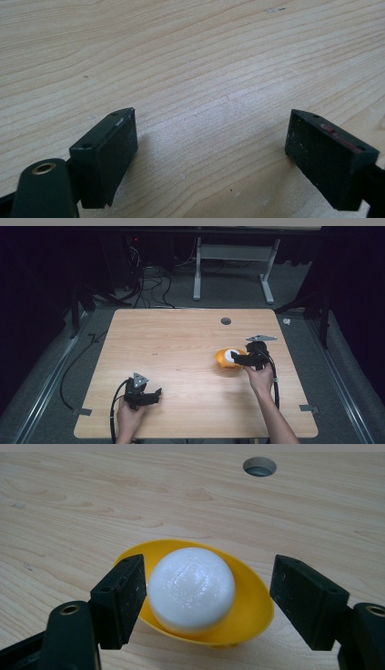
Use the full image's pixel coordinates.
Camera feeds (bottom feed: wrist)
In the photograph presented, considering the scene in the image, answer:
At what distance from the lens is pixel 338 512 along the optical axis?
243 millimetres

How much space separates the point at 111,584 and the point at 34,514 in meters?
0.301

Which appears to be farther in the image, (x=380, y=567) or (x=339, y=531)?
(x=339, y=531)

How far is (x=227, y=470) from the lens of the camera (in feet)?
0.985

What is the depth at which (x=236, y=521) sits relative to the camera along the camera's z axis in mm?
248

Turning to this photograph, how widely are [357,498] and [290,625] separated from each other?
0.199 metres

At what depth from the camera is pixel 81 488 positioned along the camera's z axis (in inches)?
12.01

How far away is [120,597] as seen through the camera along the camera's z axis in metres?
0.071

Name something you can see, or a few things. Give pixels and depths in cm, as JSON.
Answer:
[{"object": "yellow bowl", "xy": [254, 605], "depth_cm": 14.6}, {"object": "white ball", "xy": [192, 588], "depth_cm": 13.8}]

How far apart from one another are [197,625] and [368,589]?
0.181 meters

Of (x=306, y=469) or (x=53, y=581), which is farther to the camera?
(x=306, y=469)

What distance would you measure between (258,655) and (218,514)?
0.169 metres

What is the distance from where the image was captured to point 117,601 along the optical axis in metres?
0.070

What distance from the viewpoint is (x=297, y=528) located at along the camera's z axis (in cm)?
23.5

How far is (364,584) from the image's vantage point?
0.195 metres

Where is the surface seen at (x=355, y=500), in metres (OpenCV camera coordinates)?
(0.209, -0.077, 0.251)

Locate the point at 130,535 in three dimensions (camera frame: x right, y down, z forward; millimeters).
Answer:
(-78, -31, 249)

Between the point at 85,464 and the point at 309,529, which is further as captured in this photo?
the point at 85,464
